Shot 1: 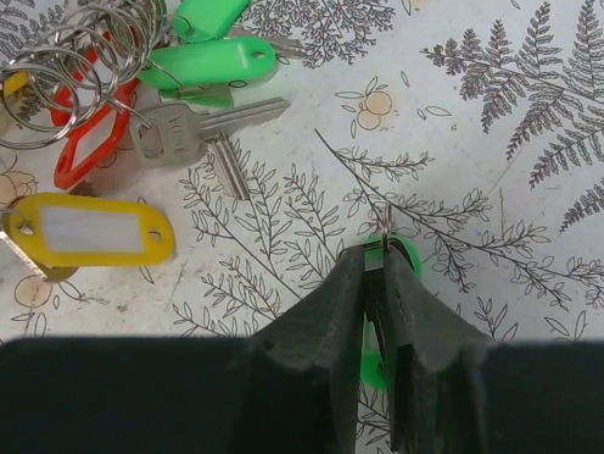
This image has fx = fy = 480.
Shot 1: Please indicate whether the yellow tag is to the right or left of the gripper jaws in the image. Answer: left
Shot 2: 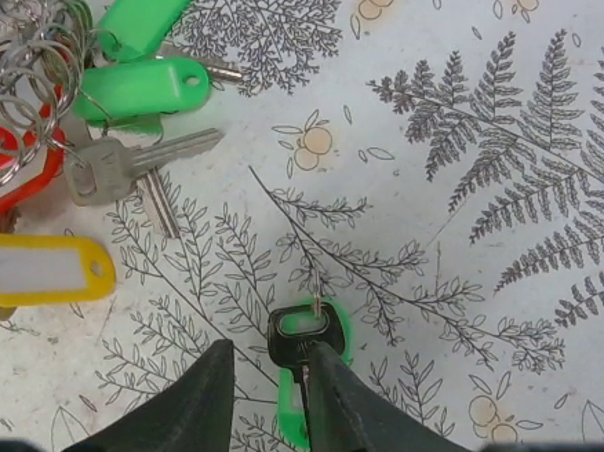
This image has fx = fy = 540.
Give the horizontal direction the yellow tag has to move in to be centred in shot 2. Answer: right
